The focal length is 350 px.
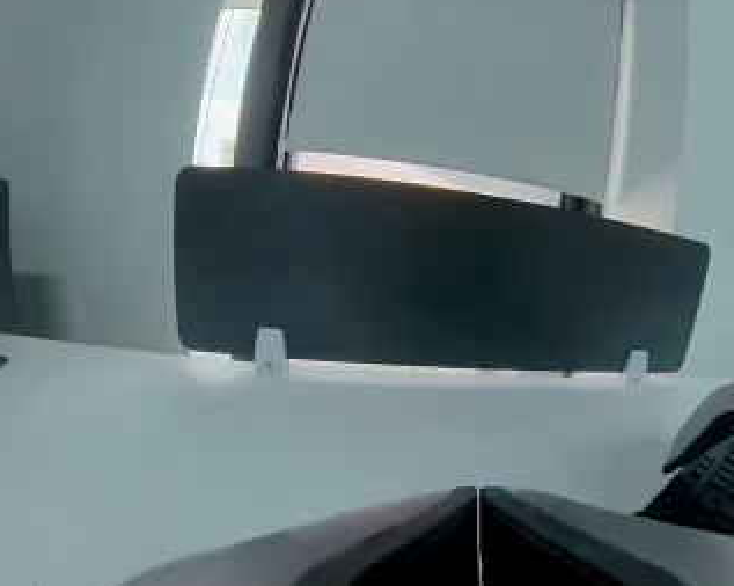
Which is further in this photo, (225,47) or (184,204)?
(225,47)

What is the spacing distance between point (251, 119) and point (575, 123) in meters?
0.666

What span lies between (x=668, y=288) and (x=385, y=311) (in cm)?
43.0

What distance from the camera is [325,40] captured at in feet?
2.024

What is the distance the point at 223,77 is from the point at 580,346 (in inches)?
32.33

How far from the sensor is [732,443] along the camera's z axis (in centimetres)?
21.3

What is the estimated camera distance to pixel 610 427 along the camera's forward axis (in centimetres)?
31.5

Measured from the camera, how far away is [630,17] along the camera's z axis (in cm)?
54.6

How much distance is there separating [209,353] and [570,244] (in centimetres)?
49.4

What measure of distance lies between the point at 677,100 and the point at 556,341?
52.7cm

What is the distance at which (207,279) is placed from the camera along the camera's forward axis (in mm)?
438

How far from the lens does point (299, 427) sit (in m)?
0.333

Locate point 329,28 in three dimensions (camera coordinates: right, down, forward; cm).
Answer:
(-9.8, -50.4, 61.2)

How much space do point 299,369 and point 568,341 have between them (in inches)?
14.58

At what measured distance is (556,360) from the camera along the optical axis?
43.3 centimetres

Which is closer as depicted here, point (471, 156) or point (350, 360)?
point (350, 360)

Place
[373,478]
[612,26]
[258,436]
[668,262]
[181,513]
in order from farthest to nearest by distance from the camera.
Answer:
[612,26] > [668,262] > [258,436] > [373,478] > [181,513]

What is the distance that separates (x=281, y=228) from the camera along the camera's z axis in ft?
1.380

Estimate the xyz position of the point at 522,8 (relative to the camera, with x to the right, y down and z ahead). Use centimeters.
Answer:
(27.9, -61.5, 58.0)

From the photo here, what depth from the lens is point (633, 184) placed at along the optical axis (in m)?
0.565

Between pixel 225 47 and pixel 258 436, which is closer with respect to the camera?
pixel 258 436

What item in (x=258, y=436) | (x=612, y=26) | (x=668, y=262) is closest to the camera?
(x=258, y=436)

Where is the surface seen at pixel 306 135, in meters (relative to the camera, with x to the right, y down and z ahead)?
(-0.121, -0.293, 0.653)
